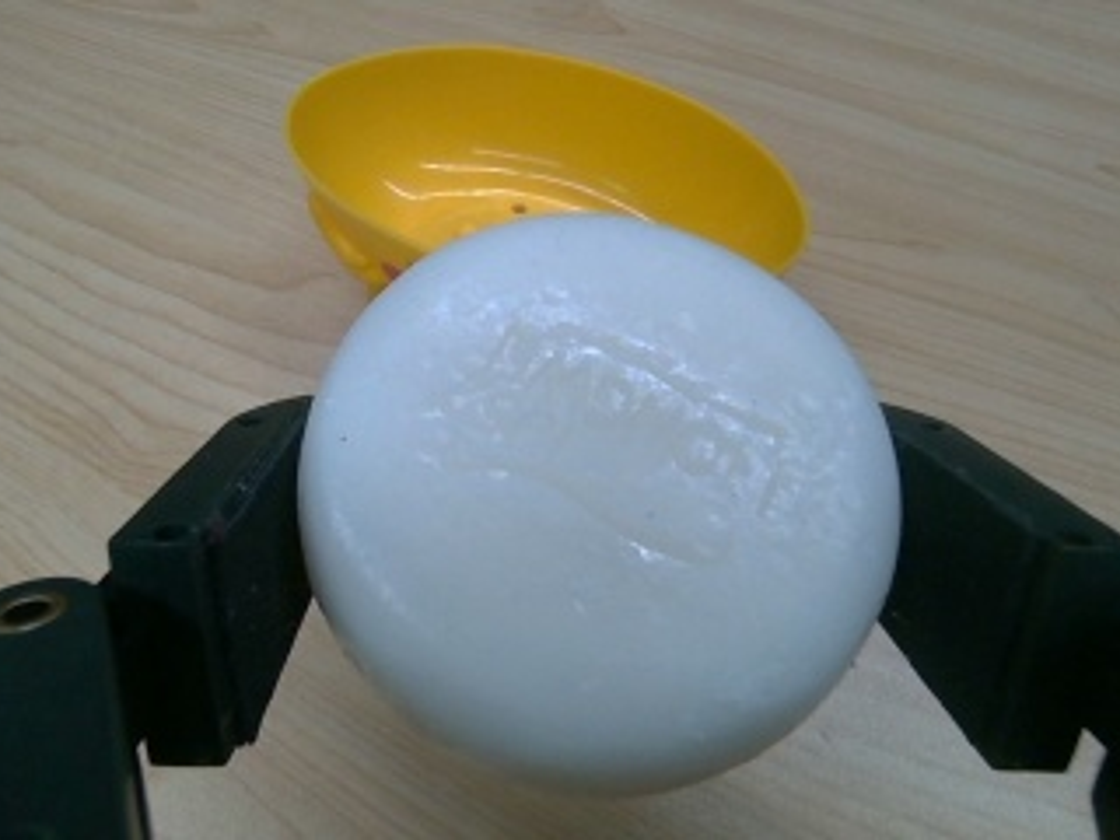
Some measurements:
| the white soap bar/the yellow bowl farther from lens | the yellow bowl |
| the white soap bar width, estimated | 6.1 centimeters |
| real distance the yellow bowl at column 453, row 138 to the white soap bar at column 603, row 481 | 16.4 centimeters |
